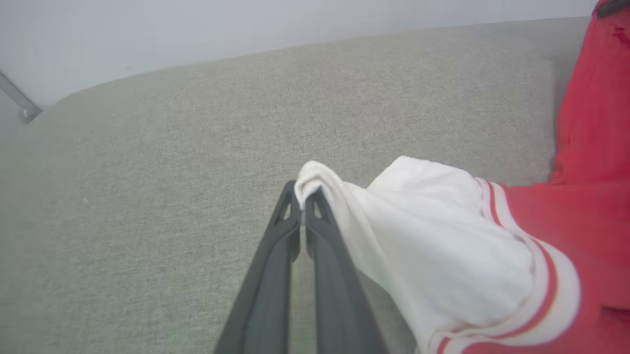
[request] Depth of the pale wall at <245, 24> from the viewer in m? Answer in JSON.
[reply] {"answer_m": 0.517}
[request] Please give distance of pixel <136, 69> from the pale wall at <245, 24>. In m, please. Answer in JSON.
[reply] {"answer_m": 0.284}
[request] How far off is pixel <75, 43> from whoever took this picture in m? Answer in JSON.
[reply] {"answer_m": 0.490}
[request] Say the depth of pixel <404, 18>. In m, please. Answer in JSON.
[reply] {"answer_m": 0.552}
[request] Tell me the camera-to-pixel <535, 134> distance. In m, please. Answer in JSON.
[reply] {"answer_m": 0.205}
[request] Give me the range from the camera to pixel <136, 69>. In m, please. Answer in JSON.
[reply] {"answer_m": 0.552}
